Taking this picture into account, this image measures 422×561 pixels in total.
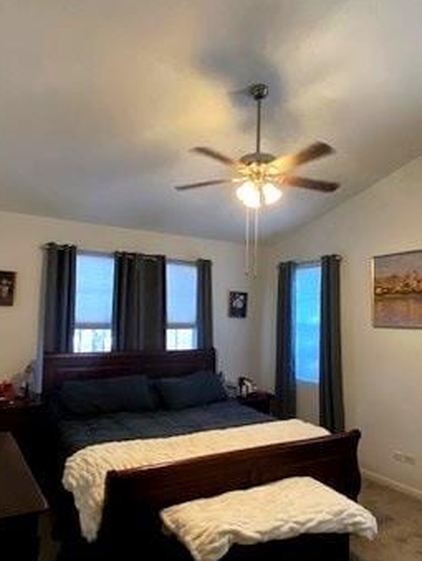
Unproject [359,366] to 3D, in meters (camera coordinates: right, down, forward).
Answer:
(1.42, 0.83, 4.18)

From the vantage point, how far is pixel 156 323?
15.0ft

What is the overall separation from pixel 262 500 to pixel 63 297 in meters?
2.69

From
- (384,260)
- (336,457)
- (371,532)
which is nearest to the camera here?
(371,532)

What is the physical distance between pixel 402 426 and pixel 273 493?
1.95 metres

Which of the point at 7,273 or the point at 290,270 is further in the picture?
the point at 290,270

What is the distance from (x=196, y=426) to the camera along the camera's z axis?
3.36m

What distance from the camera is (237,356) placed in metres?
5.30

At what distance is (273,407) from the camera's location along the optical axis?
490 cm

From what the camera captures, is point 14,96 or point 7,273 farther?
point 7,273

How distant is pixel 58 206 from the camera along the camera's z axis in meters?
4.11

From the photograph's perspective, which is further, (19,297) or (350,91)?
(19,297)

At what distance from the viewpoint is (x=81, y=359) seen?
409 cm

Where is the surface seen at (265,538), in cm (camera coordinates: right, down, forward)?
(24, 115, 193)

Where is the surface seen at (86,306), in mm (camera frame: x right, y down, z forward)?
(-1220, 271, 4391)

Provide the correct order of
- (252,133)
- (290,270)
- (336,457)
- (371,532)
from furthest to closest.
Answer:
(290,270) > (252,133) > (336,457) > (371,532)

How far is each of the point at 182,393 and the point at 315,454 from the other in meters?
1.68

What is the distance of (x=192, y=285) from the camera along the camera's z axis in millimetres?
5004

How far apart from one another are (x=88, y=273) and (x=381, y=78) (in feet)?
10.0

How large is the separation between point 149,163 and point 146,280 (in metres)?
1.40

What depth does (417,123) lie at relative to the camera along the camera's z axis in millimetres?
3345

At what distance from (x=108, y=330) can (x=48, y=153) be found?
6.00ft

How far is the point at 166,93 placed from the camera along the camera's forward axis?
281cm
